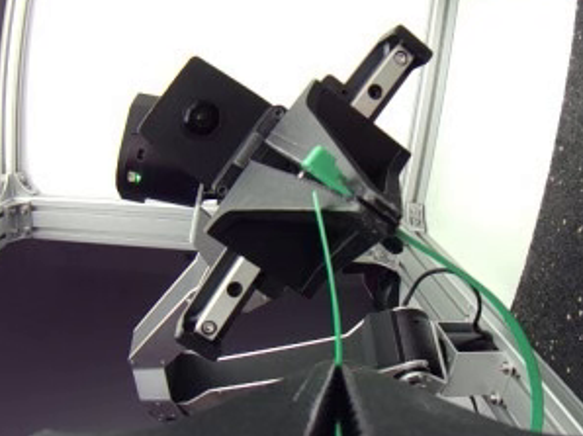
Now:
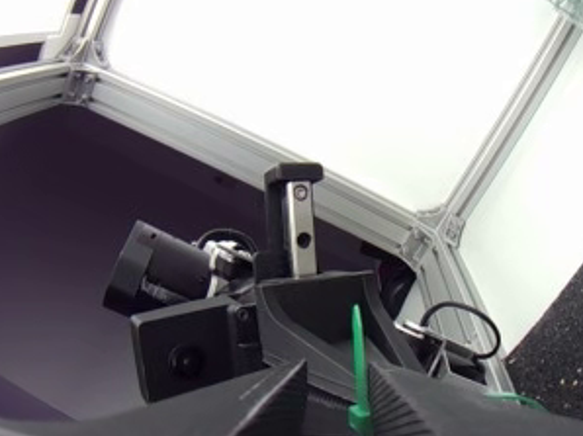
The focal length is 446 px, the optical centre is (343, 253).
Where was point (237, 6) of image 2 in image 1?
[133, 90]
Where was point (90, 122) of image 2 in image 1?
[44, 249]
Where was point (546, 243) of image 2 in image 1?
[503, 192]
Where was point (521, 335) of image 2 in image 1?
[513, 289]
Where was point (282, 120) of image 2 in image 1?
hidden
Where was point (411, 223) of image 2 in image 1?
hidden
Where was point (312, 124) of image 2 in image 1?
hidden
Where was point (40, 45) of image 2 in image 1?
out of view
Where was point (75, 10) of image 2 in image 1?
out of view
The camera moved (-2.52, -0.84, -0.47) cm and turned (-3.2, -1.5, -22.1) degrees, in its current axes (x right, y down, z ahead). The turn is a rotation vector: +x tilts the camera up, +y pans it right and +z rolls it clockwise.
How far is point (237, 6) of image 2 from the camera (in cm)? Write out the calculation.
Match in image 1: (133, 90)
Lens distortion: too large to triangulate
Depth by eye ~ 66.0 cm
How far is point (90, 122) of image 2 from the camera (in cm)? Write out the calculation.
Match in image 1: (44, 249)
Lens distortion: too large to triangulate
Depth by eye ~ 187.1 cm
